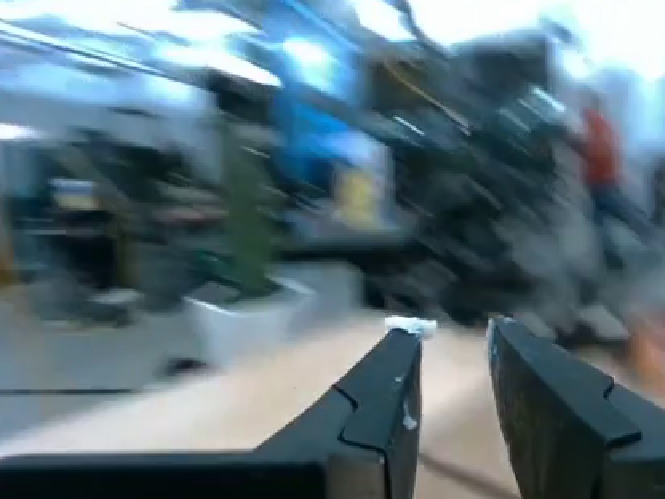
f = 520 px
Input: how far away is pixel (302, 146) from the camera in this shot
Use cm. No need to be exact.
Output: 123 centimetres
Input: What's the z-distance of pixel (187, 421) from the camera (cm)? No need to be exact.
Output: 34 centimetres
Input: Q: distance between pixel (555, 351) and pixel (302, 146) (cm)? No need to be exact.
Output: 118 centimetres
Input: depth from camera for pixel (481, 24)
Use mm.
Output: 2440 millimetres
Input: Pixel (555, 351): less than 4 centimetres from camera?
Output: no
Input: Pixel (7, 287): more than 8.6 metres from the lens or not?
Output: no
